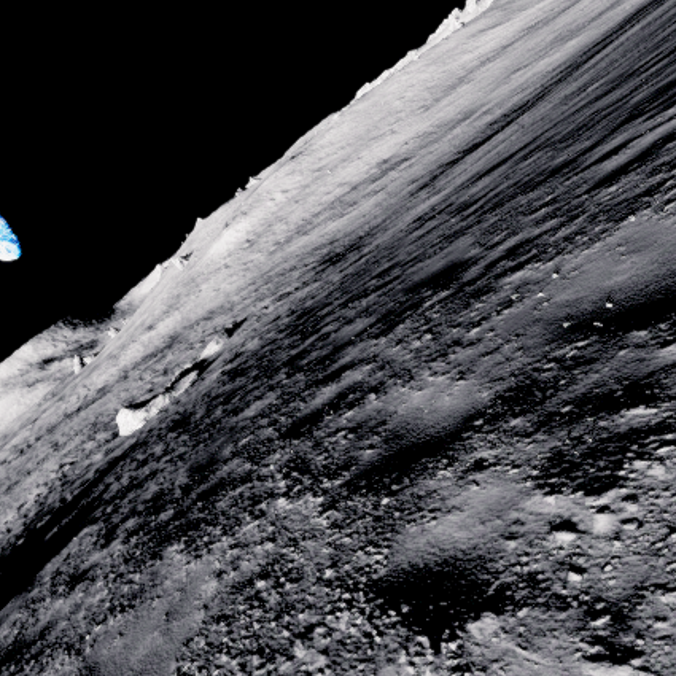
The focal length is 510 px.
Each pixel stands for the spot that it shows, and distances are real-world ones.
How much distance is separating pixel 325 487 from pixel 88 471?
21.9 m

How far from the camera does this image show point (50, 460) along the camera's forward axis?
3725cm

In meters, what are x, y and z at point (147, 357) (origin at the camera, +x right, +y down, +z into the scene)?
(-20.35, 2.02, 53.16)

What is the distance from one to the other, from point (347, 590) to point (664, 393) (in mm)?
1709

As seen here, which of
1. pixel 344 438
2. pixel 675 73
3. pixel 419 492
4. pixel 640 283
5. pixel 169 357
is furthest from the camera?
pixel 169 357

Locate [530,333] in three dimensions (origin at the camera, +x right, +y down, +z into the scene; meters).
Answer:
(1.31, -0.03, 3.54)

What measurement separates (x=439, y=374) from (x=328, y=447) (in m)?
1.11

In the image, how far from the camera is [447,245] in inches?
325

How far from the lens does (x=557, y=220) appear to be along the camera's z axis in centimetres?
531

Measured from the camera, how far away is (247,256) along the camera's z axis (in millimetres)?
61171

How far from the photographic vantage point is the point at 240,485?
500cm

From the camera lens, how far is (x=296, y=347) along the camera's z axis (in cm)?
1028

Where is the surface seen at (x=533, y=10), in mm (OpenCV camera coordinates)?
(23909, -40334, 64015)

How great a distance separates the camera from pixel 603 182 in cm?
534

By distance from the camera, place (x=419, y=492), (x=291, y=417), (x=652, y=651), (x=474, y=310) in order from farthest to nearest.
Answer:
1. (x=291, y=417)
2. (x=474, y=310)
3. (x=419, y=492)
4. (x=652, y=651)

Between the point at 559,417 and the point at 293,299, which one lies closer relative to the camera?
the point at 559,417

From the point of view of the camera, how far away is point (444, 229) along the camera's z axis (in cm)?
995

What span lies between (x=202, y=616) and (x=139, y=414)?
856 inches

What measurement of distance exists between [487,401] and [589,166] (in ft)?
14.8

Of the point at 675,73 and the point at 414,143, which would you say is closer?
the point at 675,73

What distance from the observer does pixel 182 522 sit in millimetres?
5296

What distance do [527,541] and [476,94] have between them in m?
51.5
